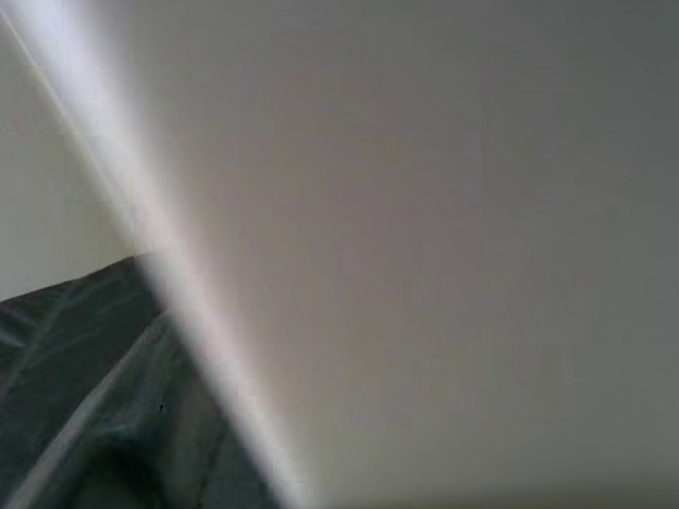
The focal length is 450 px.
Prompt: From this vantage point, how far off is pixel (356,150)? Use centimeters. Round it.
Response: 5 cm

Prompt: What's the camera's distance to pixel (224,313)? Use centimeters. Round it.
Response: 6 cm

Prompt: How far away from the viewer does pixel (640,121) sit? Use centimeters. Round it.
Response: 6 cm

Prompt: Quick one: depth of pixel (316,69)? Use centimeters. Round it.
Response: 7 cm

Prompt: Can you tell how far pixel (655,153) is from the camera? Use centimeters. Round it.
Response: 6 cm

Prompt: Depth estimate for pixel (569,94), please. Use centimeters. Round it.
Response: 7 cm

Prompt: How far is pixel (174,394) from me, looking through this camera? Use centimeters. Round it.
Response: 6 cm

